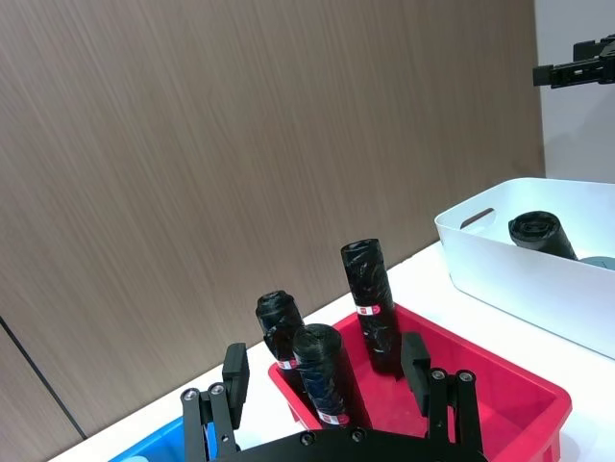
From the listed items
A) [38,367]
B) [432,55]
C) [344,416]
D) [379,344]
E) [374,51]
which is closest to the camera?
[344,416]

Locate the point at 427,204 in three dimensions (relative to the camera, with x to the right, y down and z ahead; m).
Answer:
(0.223, -0.040, 0.717)

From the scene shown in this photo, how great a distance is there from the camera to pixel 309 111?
57.6cm

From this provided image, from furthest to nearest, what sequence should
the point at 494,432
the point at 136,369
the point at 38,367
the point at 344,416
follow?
the point at 136,369 > the point at 38,367 > the point at 494,432 > the point at 344,416

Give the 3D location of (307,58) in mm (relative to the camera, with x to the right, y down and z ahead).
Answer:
(-3, -247, 557)

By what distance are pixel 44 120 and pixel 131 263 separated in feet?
0.644

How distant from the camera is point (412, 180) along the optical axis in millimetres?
690

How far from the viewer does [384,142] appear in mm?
647

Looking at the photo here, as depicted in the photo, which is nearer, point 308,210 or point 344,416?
point 344,416

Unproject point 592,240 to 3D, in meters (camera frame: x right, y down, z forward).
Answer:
(0.410, 0.021, 0.542)

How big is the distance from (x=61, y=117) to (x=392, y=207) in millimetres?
511

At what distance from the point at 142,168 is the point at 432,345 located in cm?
41.5

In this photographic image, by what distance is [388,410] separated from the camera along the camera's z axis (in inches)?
16.37

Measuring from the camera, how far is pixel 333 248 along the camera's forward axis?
64.3cm

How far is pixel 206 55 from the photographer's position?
19.51 inches

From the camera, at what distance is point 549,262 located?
39.8 cm

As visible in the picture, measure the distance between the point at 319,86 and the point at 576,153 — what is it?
1.907ft

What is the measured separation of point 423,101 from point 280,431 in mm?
564

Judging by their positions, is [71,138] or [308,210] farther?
[308,210]

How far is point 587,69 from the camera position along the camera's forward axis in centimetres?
34.9

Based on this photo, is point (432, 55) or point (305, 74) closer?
point (305, 74)

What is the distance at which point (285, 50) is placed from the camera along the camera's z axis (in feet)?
1.775

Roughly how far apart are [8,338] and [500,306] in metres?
0.624
